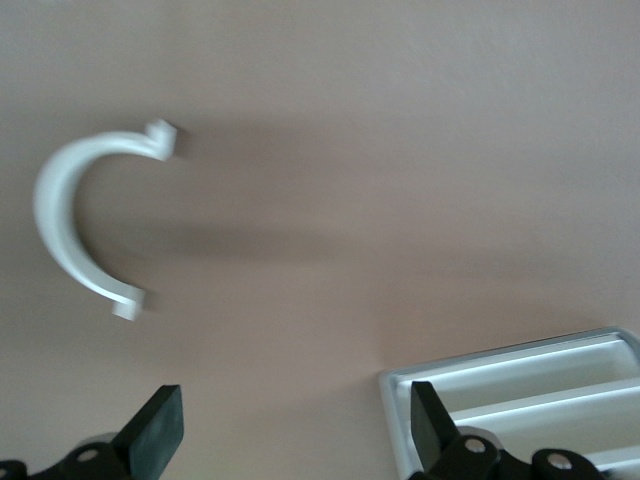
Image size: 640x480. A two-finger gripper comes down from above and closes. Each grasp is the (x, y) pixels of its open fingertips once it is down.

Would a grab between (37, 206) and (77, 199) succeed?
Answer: Yes

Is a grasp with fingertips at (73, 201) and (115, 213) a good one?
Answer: No

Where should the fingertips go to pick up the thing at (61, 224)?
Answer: [[34, 196], [78, 209]]

